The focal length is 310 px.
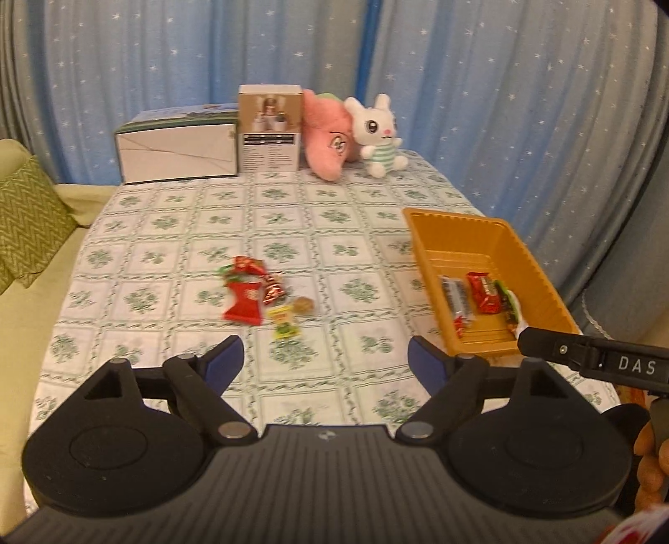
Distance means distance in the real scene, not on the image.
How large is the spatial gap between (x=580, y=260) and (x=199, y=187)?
148.8 cm

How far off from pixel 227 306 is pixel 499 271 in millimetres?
451

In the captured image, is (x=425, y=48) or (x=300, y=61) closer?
(x=425, y=48)

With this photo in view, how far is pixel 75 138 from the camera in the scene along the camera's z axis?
891 mm

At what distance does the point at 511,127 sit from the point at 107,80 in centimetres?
140.1

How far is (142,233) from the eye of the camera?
473mm

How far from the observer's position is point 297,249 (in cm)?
48.7

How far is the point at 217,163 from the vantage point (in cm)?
61.8

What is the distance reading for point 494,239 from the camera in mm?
514

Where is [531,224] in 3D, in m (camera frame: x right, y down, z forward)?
(0.870, -0.169, 1.112)

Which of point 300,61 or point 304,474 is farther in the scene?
point 300,61

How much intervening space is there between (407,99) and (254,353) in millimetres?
795

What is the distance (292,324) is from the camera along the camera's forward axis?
370mm

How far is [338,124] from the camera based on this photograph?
65.7cm

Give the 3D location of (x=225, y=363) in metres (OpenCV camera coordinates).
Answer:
(-0.040, 0.039, 0.116)

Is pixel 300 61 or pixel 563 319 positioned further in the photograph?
pixel 300 61

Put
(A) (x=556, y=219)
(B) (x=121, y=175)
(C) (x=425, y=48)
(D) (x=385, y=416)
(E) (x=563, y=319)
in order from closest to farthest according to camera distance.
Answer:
(D) (x=385, y=416) → (E) (x=563, y=319) → (B) (x=121, y=175) → (C) (x=425, y=48) → (A) (x=556, y=219)

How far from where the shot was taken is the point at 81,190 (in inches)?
36.10

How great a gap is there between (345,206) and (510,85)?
0.722m

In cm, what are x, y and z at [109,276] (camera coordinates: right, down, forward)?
(-33.0, 1.8, 39.4)

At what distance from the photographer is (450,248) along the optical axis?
0.521 metres

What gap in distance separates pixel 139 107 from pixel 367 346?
104.7 centimetres

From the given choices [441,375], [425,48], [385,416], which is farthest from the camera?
[425,48]
